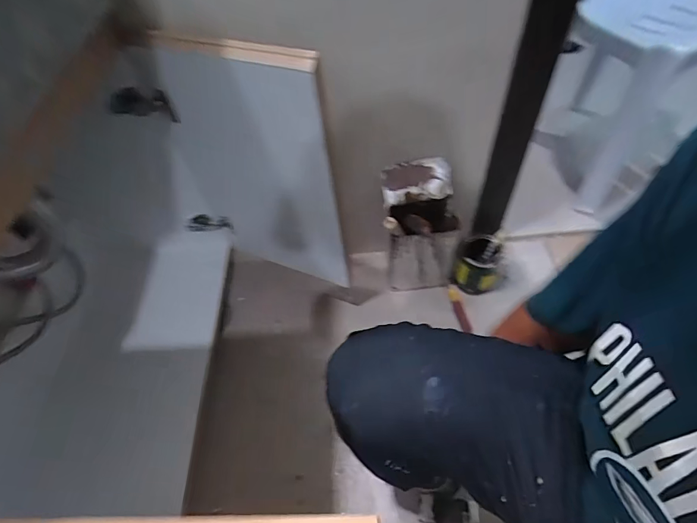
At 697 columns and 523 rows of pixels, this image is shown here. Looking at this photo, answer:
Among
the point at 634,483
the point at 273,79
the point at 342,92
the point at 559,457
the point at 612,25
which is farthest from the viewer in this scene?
the point at 612,25

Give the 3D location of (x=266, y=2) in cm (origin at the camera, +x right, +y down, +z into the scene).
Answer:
(-12.6, -39.4, 61.0)

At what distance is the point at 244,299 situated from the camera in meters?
1.053

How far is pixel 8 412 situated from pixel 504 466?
0.807m

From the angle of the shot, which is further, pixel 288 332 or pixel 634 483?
pixel 288 332

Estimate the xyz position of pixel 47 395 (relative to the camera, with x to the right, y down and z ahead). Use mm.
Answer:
(-552, 248, 700)

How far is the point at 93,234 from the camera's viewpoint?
0.938 meters

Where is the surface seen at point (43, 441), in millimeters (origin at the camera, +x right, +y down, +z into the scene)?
(-547, 323, 680)

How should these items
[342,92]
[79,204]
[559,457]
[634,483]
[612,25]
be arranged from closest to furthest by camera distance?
[634,483] < [559,457] < [342,92] < [79,204] < [612,25]

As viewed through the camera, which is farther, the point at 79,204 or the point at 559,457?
the point at 79,204

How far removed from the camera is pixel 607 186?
3.578 feet

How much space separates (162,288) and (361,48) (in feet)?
2.644

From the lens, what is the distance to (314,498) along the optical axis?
30.50 inches

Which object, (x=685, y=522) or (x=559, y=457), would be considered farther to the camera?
(x=559, y=457)

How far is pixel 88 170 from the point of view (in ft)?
2.820

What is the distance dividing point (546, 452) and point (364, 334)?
0.216 m

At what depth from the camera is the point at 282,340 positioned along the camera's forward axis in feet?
3.250

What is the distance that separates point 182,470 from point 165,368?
0.205 m

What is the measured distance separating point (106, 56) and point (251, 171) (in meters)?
0.311

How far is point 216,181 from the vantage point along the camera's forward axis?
0.899 meters

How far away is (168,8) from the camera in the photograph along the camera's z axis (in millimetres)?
813

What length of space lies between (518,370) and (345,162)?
0.594 metres

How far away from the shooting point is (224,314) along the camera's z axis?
102.8 centimetres
